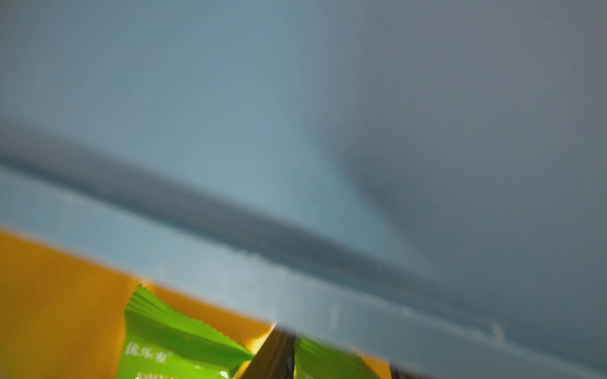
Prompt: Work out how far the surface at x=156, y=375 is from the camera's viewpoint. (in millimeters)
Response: The depth is 97 mm.

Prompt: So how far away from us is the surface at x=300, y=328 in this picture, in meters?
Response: Somewhere near 0.054 m.

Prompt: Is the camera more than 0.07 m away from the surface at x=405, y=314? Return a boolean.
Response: False

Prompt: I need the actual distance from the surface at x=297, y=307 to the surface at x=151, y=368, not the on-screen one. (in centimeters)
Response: Looks like 8.9 cm.

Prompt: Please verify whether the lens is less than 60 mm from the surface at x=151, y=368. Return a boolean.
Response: False

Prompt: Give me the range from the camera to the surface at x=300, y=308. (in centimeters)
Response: The depth is 5.1 cm.

